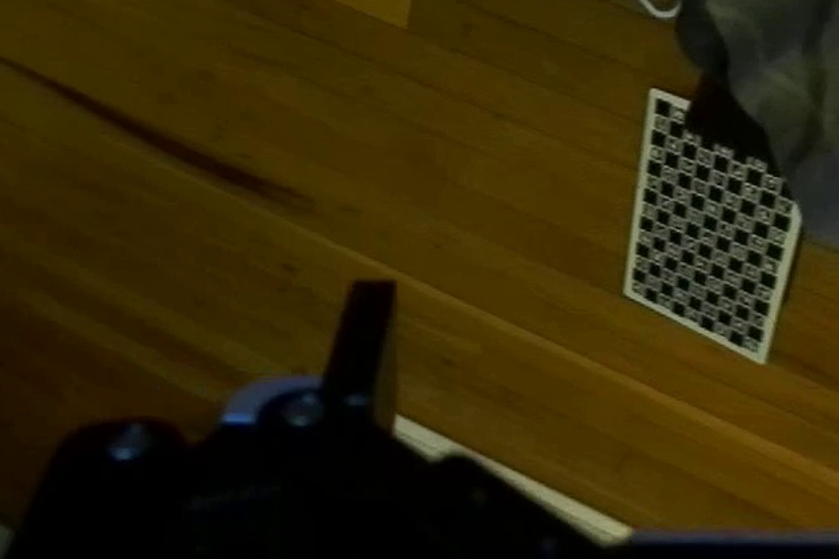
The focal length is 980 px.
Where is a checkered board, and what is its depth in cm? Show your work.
Position in the image: (712, 244)
Opposite edges: (634, 208), (793, 245)
Apparent size = sqrt((793 - 634)**2 + (245 - 208)**2) = 163 px
Actual size ~ 19.4 cm
Distance = focal length * actual size / apparent size = 980 * 19.4 / 163 = 116.6 cm
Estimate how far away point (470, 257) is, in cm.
135.5
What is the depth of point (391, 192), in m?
1.35
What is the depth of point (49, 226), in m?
1.73
